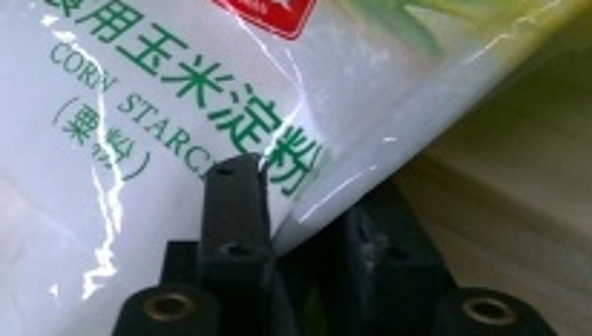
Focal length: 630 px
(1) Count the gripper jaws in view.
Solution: Two jaws
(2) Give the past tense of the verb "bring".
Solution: The past tense of "bring" is "brought".
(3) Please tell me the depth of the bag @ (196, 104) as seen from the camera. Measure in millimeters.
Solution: 94
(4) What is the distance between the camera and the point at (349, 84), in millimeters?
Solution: 91
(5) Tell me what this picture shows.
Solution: A shiny plastic bag of corn starch with green lettering is seen up close at the jaws of a black gripper.
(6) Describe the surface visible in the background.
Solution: The background shows a brownish surface that looks like wood.
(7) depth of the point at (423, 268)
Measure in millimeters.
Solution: 74
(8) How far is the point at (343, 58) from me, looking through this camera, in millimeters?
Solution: 92
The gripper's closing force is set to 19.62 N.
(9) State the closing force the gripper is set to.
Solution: 19.62 N
